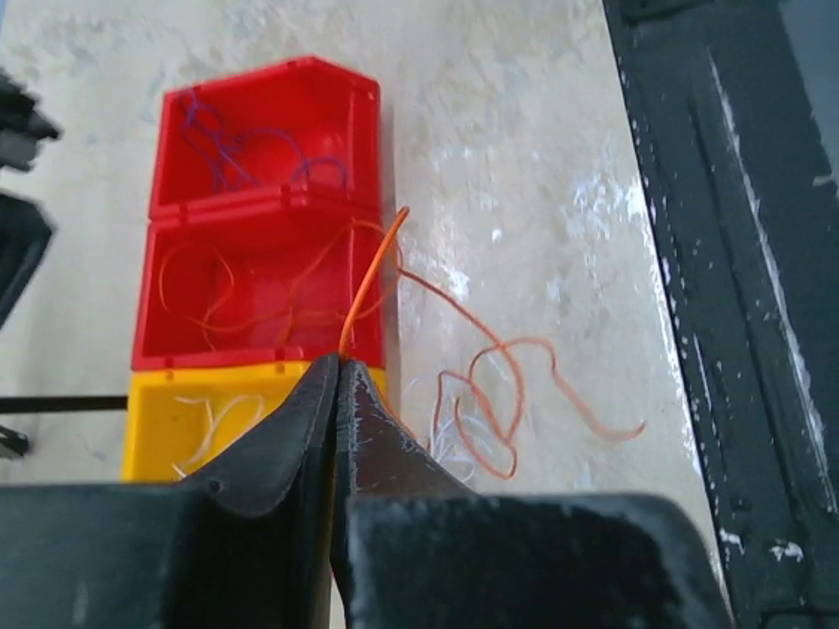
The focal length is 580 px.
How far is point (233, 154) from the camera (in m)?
0.54
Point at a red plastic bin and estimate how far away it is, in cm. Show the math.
Pixel: (294, 125)
Endpoints: (160, 140), (378, 132)
Span in the image = √((378 - 160)² + (140 - 132)²) = 218 px
Real span ≈ 18.1 cm
Distance from the camera = focal length × real span / span in the image = 580 × 18.1 / 218 = 48.2 cm
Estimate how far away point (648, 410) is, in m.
0.38
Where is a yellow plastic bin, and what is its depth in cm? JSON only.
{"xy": [188, 416], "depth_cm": 46.3}
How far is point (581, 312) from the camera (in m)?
0.41
